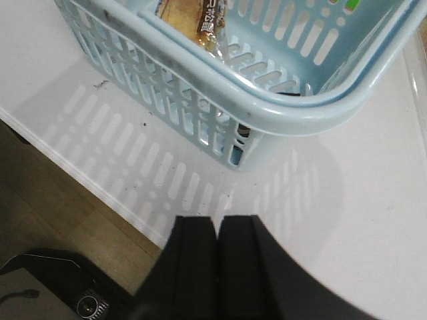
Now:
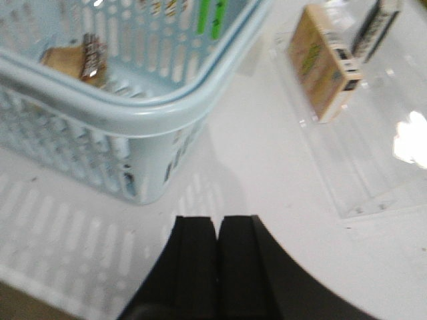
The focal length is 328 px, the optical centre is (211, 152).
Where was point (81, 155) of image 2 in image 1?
[198, 119]
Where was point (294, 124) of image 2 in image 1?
[413, 117]
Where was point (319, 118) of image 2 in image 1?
out of view
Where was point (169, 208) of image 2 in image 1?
[264, 181]
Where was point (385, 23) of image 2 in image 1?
out of view
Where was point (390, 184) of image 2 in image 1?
out of view
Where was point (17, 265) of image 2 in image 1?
[121, 202]
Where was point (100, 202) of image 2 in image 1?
[198, 160]
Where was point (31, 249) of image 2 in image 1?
[135, 191]
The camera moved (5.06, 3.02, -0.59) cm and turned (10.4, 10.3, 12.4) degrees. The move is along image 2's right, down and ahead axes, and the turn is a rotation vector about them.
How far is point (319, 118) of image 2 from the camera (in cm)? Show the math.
In image 1: out of view, so can't triangulate
Depth ≈ 46.1 cm
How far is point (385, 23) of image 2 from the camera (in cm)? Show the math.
In image 1: out of view, so can't triangulate
Depth ≈ 38.9 cm
